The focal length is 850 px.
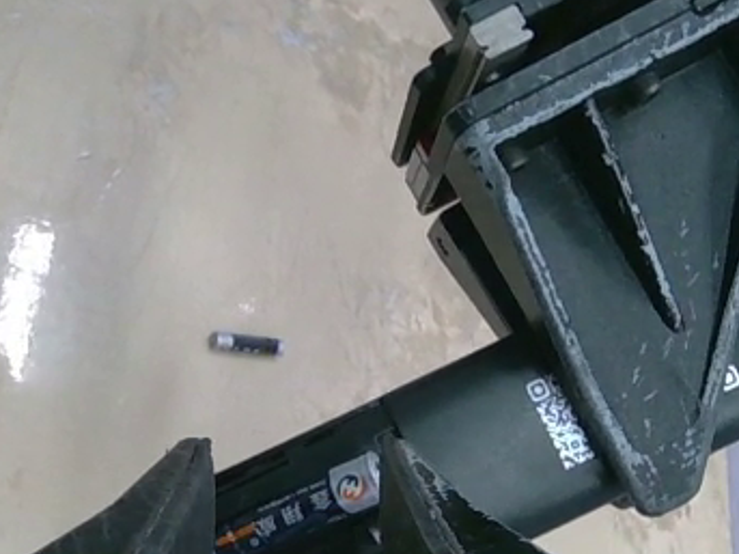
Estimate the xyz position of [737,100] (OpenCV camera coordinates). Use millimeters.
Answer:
(72, -34, 176)

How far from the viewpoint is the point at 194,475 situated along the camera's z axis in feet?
0.393

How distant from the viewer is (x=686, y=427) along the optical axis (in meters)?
0.165

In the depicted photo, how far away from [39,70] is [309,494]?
0.361 meters

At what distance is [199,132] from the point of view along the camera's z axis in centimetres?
49.4

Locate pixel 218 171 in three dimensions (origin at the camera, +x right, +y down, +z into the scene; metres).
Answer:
(-0.088, -0.061, 0.494)

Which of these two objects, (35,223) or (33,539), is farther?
(35,223)

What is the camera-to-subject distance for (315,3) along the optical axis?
579 millimetres

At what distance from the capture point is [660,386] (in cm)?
16.6

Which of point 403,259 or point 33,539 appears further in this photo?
point 403,259

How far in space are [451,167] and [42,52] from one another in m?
0.353

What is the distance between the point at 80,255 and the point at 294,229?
0.134 meters

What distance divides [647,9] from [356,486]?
0.340 ft

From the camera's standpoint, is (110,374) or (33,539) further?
(110,374)

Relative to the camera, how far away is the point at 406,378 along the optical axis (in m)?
0.532

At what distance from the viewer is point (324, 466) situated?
165 millimetres

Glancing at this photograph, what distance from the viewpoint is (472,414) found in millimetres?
170

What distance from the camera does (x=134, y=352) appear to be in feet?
1.412

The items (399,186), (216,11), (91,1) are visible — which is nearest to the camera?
(91,1)

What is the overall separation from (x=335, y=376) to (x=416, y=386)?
12.94 inches

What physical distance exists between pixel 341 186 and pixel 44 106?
18.7 centimetres

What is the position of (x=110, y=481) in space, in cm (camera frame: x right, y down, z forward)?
(-12.7, 10.1, 40.3)

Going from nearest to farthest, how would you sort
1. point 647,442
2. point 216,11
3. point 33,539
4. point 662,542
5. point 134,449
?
point 647,442, point 33,539, point 134,449, point 216,11, point 662,542
